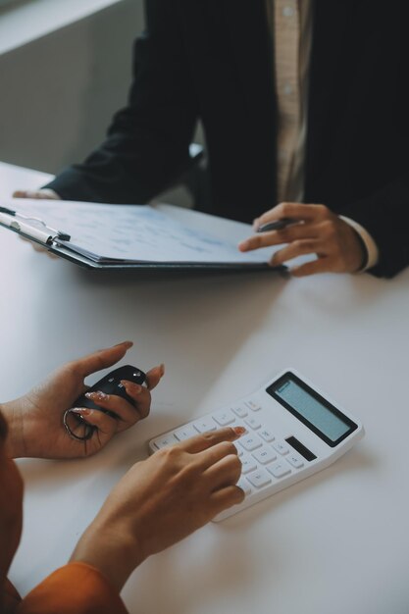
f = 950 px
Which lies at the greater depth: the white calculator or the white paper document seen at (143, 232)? the white paper document
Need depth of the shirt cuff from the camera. 95.9 centimeters
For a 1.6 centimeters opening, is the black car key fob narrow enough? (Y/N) N
